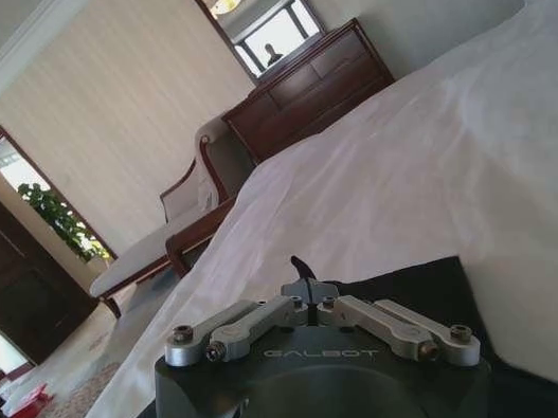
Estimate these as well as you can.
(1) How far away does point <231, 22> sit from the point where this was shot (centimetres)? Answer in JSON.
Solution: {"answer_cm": 315.8}
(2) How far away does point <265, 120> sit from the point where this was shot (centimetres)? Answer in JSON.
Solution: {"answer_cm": 297.7}
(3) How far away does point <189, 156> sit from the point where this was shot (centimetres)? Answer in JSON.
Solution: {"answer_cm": 374.6}
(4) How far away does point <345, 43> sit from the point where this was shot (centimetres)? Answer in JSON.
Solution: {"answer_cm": 266.0}
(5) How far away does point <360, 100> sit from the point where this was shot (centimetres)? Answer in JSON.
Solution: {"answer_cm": 279.2}
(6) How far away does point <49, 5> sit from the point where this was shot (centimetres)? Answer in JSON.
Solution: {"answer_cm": 332.5}
